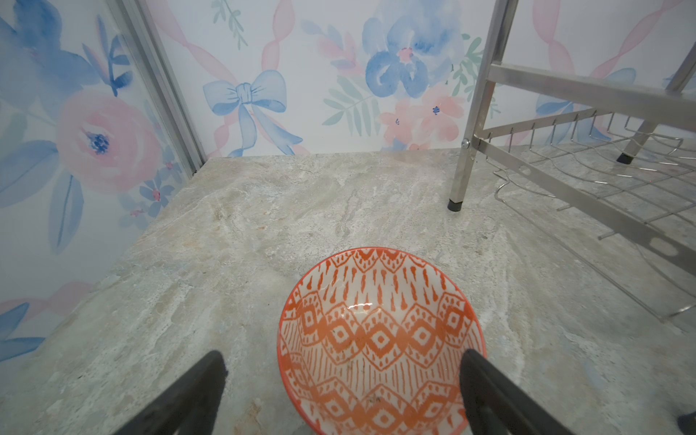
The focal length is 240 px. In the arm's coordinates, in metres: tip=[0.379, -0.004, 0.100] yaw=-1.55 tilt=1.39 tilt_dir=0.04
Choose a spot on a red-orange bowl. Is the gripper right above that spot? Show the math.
Red-orange bowl: at (379, 339)
Going straight down, the gripper lands at: (351, 429)
Gap right in the picture ≈ 0.023 m
Gap up in the picture ≈ 0.050 m
Picture right, in the arm's axes = (cos(yaw), sin(yaw)) = (cos(-1.55), sin(-1.55)) = (0.021, -1.000)
Picture up, in the arm's axes = (-sin(yaw), cos(yaw)) = (1.000, 0.021)
Move = gap right × picture right + gap up × picture up = 0.023 × (0.021, -1.000) + 0.050 × (1.000, 0.021) = (0.050, -0.022) m
New position = tip + move = (0.379, -0.004) + (0.050, -0.022) = (0.429, -0.026) m
Length of the move = √(0.050² + (-0.022)²) = 0.055 m
Lined up (within 0.02 m)? 0.055 ≥ 0.02, so no
